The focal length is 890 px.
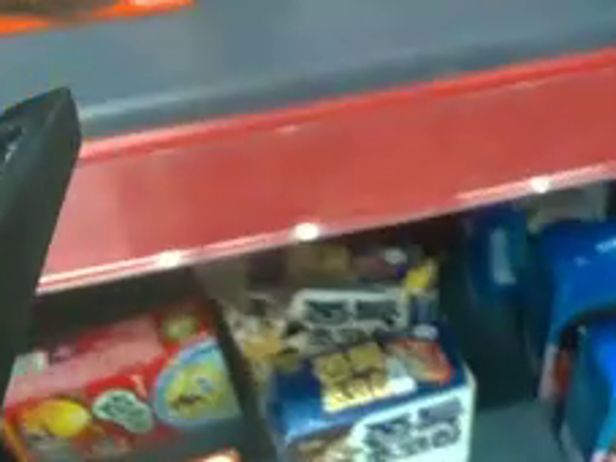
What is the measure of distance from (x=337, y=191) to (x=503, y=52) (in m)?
0.066

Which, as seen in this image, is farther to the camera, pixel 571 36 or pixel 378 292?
pixel 378 292

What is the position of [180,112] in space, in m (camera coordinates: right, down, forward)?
(-0.037, -0.035, 0.262)

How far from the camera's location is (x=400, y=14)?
0.921 ft

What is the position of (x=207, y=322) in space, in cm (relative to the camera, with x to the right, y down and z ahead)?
(-6.7, 6.1, 62.0)

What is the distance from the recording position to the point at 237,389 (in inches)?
26.44

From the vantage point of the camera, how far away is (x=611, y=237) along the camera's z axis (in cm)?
59.3

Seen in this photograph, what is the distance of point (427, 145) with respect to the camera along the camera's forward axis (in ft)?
0.873

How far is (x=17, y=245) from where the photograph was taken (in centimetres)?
10.5

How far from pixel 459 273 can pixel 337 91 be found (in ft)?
1.523

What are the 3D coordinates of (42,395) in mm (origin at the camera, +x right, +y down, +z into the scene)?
(-173, 107, 602)

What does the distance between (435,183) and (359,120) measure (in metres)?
0.032

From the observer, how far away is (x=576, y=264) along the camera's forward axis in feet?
1.911

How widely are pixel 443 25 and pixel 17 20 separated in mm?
135

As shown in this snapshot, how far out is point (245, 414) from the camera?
26.11 inches

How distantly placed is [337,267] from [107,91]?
12.51 inches

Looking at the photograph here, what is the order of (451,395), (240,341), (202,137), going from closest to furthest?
(202,137) < (451,395) < (240,341)

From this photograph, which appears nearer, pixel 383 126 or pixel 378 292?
pixel 383 126

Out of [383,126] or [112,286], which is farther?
[112,286]

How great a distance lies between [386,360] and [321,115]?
269 mm

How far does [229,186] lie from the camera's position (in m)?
0.263

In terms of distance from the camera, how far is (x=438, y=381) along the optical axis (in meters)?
0.491

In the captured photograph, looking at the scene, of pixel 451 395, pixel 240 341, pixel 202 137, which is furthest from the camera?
pixel 240 341
